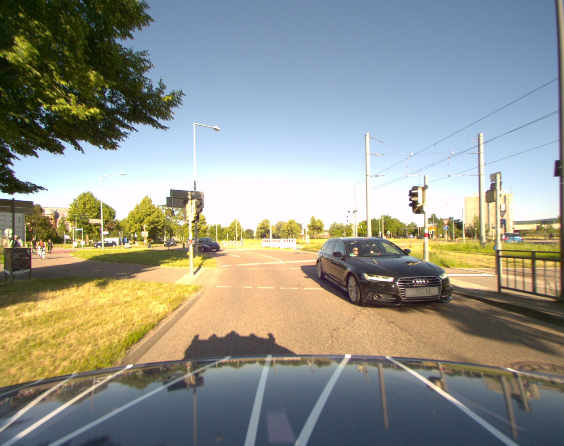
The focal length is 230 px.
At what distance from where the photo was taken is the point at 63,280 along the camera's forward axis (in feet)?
28.7

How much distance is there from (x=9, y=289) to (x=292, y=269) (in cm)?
1049

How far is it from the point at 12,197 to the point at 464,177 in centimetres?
2497

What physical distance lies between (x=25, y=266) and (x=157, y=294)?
598 centimetres

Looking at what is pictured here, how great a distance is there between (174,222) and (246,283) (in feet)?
234

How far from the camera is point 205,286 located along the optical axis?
25.9 feet

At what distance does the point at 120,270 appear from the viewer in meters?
11.9

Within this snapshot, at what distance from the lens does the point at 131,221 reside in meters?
52.2

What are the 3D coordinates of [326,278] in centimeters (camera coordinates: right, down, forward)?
(141, 182, 748)

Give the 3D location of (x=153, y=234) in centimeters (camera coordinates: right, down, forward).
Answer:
(-3903, 352, 6815)

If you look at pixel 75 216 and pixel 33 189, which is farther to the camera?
pixel 75 216

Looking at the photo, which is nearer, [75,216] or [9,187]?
[9,187]

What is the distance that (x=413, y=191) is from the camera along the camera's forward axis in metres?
8.60

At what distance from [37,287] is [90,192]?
55.8 metres

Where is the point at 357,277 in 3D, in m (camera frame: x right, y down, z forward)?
(1.76, 1.27, 5.47)

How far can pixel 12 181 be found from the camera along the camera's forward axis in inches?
281

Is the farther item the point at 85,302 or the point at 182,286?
the point at 182,286

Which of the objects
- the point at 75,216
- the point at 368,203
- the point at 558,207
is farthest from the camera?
the point at 75,216

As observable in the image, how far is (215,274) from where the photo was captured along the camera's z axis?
10467mm

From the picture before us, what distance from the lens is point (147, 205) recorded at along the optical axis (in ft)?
181

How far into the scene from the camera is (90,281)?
853cm

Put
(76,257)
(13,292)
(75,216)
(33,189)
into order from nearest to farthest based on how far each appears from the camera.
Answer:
(13,292)
(33,189)
(76,257)
(75,216)

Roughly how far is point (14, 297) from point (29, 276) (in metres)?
2.72
